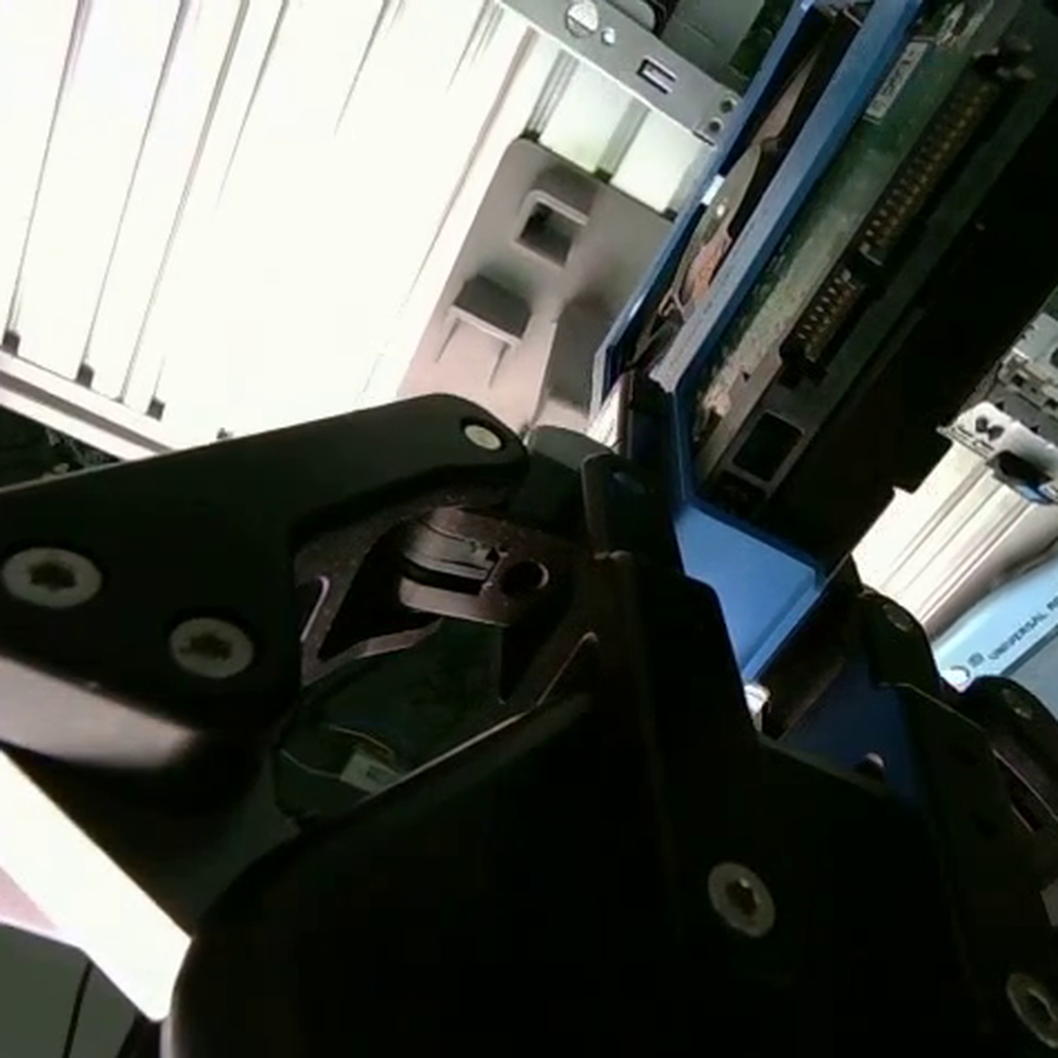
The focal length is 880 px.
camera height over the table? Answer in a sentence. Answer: It's 46.8 centimetres up.
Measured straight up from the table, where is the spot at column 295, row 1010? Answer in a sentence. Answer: Its height is 43.8 centimetres.
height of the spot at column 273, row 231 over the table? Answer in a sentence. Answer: Its height is 0.0 centimetres.
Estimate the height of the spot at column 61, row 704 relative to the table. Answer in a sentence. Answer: It's 42.1 centimetres up.
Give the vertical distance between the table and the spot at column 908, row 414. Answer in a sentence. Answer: Its height is 35.2 centimetres.
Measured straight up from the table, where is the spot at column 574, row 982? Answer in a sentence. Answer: Its height is 43.2 centimetres.
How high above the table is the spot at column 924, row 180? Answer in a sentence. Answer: Its height is 34.6 centimetres.
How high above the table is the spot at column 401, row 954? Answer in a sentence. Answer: It's 43.3 centimetres up.
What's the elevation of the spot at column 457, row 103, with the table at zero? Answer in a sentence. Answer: Its height is 0.0 centimetres.
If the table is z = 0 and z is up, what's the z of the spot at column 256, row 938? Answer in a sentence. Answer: It's 43.4 centimetres up.
